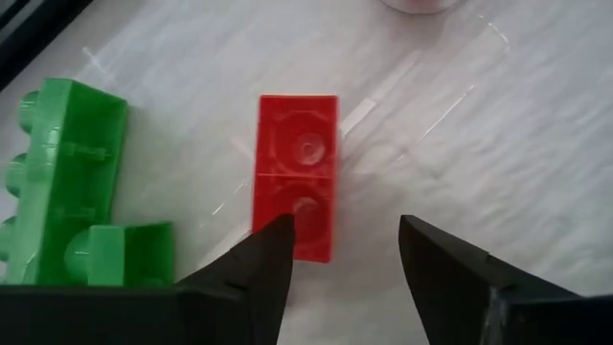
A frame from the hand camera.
**Would turning the camera left reduce the error in centring the green block at [66, 182]?
(A) no (B) yes**
B

**If the green block at [66, 182] is tapped gently on its left side as the camera sees it, so it shifts a bit, are the red block at [298, 177] and the green block at [66, 182] closer together or further apart afterwards?
(A) closer together (B) further apart**
A

